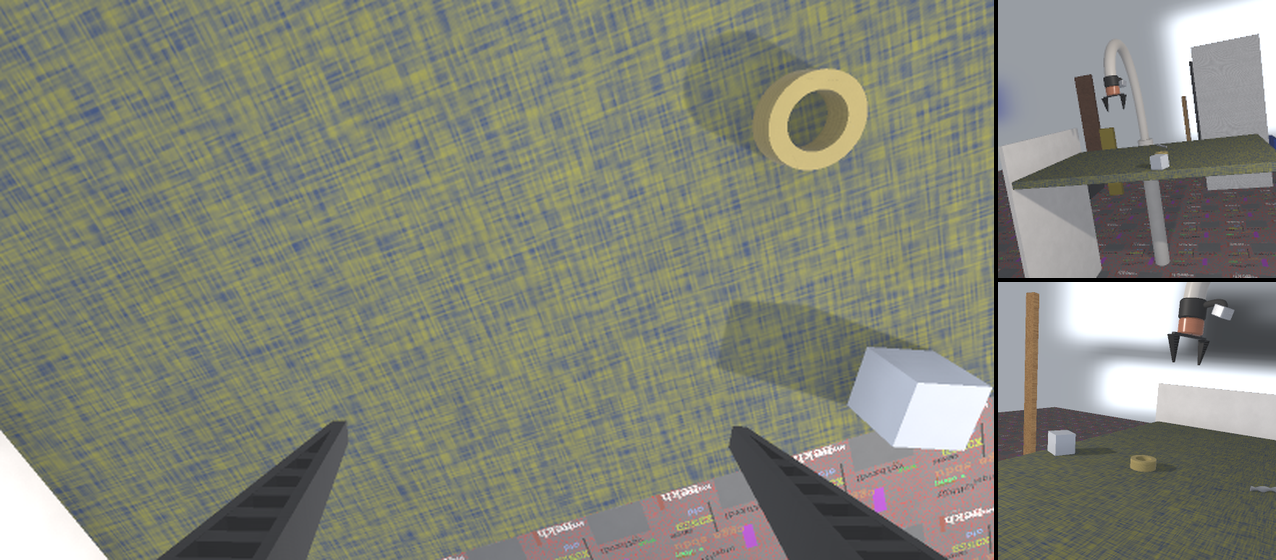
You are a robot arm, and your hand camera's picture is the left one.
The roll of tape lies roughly 275 millimeters from the fingertips.
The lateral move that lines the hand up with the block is 238 millimeters to the right.
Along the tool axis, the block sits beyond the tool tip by 173 millimeters.
